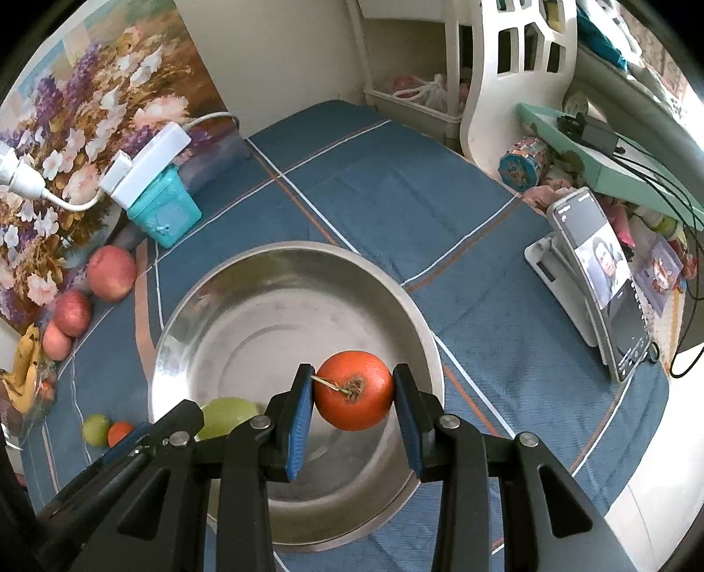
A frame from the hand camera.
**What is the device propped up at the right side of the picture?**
A phone

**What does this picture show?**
A gripper is holding a round orange-red item over a metal bowl on a table covered with a blue cloth.

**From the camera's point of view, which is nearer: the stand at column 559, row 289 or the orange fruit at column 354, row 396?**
That would be the orange fruit.

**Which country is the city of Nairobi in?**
Kenya

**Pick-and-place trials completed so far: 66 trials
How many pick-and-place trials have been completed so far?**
So far, 66 trials have been completed.

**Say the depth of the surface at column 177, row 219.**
28.1 centimeters.

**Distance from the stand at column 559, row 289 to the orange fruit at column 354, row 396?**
That's roughly 21.0 centimeters.

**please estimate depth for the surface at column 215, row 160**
32.3 centimeters.

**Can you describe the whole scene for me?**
A black two-fingered gripper holds a round orange-red fruit or vegetable above a wide metal bowl on a table with a blue striped cloth. More fruit sits along the left side near a floral picture, and a phone rests on a stand to the right. A white chair and assorted clutter are visible in the background.

